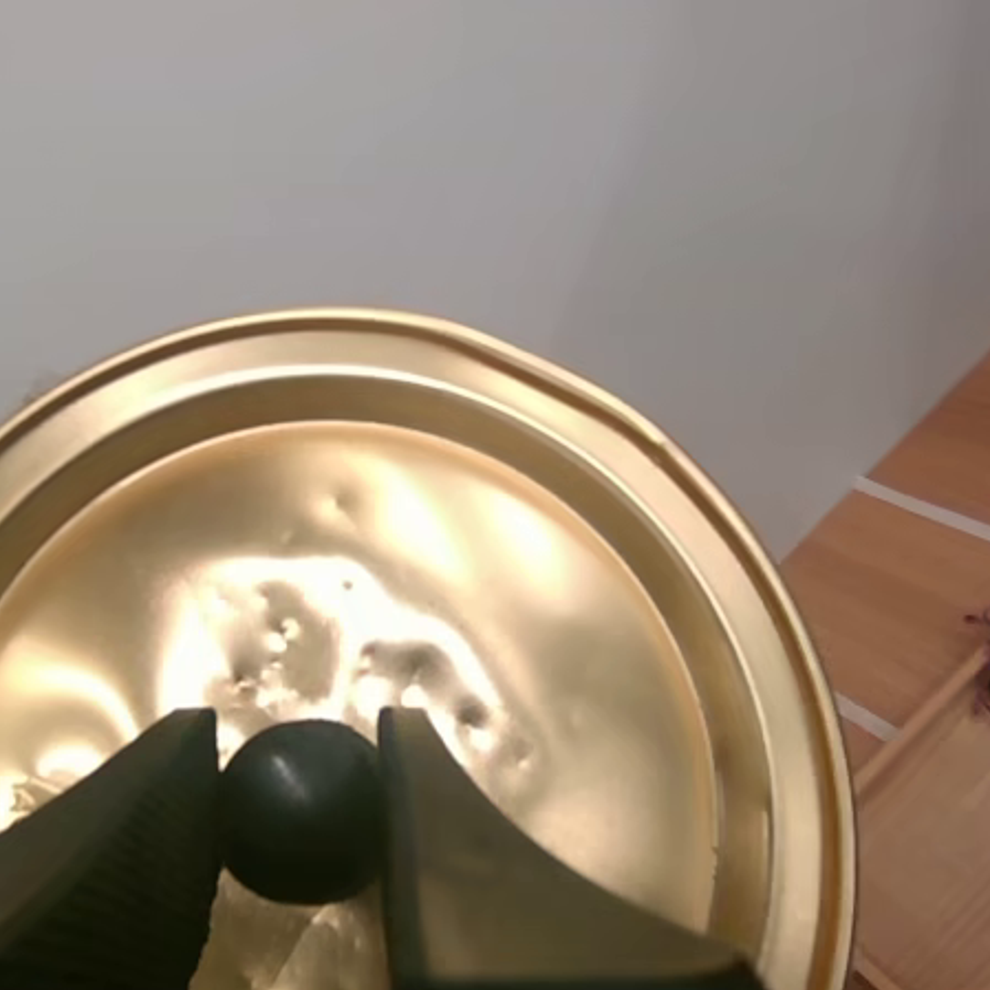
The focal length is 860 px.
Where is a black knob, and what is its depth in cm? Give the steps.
Position in the image: (303, 816)
Opposite edges: (300, 722), (300, 902)
Apparent size = 902 - 722 = 180 px
Actual size ~ 2.5 cm
Depth = focal length * actual size / apparent size = 860 * 2.5 / 180 = 11.9 cm
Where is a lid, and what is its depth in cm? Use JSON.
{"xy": [329, 554], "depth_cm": 14.9}
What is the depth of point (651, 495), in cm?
14.2
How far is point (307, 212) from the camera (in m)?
0.340
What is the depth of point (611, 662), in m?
0.143
